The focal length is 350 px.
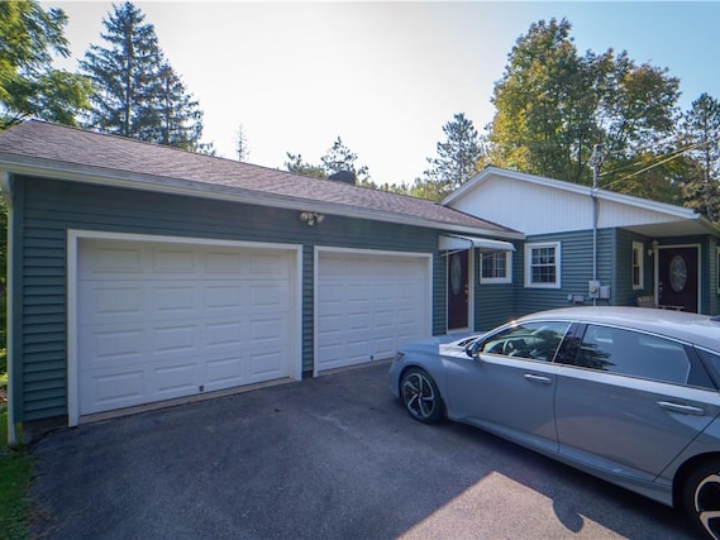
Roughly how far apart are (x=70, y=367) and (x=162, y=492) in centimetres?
224

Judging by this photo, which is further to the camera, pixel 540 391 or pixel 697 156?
pixel 697 156

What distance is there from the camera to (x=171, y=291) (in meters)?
4.94

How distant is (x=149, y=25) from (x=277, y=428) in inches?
1016

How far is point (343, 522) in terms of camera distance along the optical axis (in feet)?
8.26

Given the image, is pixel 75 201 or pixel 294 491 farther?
pixel 75 201

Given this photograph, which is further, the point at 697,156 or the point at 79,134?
the point at 697,156

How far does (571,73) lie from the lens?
17.8 metres

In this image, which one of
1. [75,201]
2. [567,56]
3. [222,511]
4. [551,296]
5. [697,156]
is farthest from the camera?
[697,156]

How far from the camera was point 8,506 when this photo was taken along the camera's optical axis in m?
2.79

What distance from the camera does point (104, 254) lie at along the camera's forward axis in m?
4.50

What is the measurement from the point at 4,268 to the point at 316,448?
25.7 ft

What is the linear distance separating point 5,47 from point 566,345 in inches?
540

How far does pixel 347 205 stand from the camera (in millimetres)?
6222

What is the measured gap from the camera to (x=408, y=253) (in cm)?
738

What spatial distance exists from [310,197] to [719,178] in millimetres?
33025

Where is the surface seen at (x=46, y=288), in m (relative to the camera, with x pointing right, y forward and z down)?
(-3.55, 4.06, 0.22)

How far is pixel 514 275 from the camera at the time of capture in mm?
10204

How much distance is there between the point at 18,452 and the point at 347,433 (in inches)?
133

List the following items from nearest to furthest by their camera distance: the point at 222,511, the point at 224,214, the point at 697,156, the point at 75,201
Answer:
the point at 222,511 → the point at 75,201 → the point at 224,214 → the point at 697,156

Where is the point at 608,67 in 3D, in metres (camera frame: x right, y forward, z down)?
(13.37, 18.21, -10.88)

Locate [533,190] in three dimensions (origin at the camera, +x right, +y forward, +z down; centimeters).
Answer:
(504, 988, -230)

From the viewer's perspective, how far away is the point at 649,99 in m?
18.2
